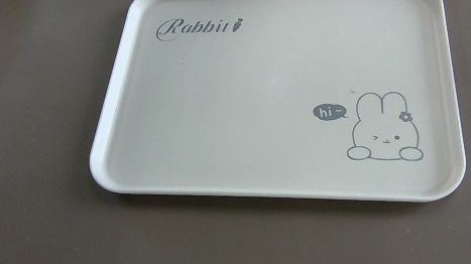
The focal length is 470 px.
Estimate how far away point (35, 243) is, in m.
0.383
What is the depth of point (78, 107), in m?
0.441
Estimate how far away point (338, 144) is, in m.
0.389
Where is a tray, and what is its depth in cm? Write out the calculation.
Pixel: (270, 89)
Endpoints: (108, 89), (454, 89)
Apparent size = 454 - 108 = 346 px
Actual size ≈ 30.8 cm
Distance = focal length × actual size / apparent size = 470 × 30.8 / 346 = 41.8 cm
